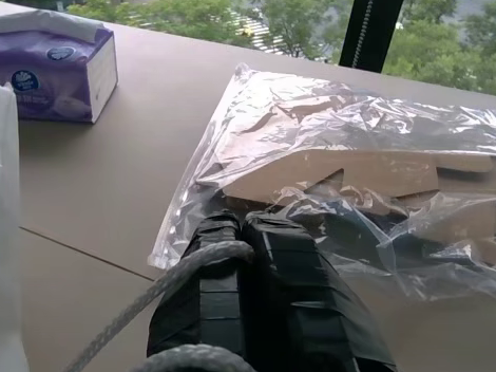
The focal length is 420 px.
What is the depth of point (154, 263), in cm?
24.6
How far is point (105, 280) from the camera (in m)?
0.235
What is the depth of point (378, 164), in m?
0.282
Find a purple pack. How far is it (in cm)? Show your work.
Pixel: (57, 59)
Edges: (34, 119), (41, 11)
Size in the image = sqrt((41 - 34)^2 + (119 - 11)^2) = 108 px
True size ≈ 9.5 cm
Distance = focal length * true size / size in the image = 420 * 9.5 / 108 = 36.9 cm
